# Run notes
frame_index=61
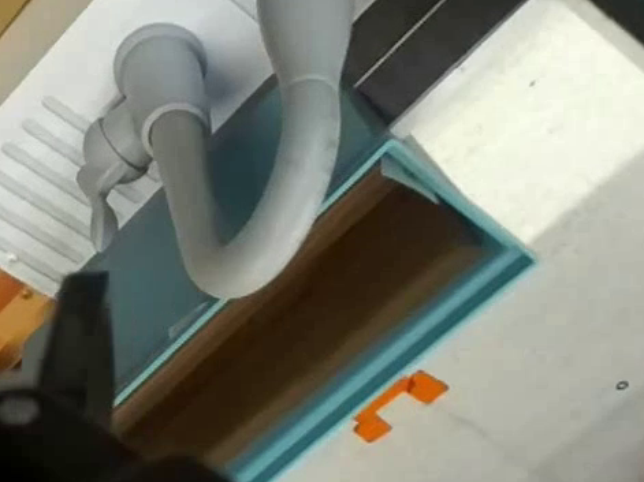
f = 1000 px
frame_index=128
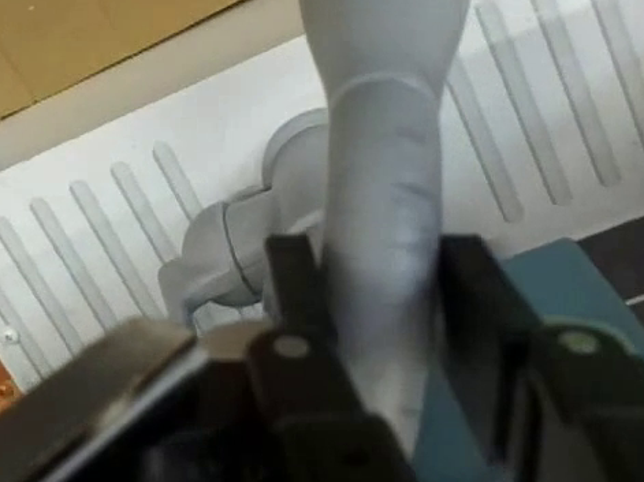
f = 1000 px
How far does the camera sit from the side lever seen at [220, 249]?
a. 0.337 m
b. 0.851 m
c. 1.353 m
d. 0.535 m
a.
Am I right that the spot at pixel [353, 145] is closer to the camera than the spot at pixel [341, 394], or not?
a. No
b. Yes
a.
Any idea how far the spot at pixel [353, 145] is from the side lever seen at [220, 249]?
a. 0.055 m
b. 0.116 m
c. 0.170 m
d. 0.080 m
c.
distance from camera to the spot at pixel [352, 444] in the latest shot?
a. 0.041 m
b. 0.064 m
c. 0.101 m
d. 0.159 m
c.
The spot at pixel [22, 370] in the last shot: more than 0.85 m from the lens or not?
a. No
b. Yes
a.
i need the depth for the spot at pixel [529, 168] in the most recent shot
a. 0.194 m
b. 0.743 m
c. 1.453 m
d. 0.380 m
d.
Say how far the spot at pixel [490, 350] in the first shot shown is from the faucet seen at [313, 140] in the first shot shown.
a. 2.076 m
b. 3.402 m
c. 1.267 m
c.
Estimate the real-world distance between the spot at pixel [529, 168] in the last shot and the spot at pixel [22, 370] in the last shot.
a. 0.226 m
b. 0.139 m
a.
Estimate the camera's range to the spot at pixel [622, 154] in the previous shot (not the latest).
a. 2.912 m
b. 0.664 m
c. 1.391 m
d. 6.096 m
c.
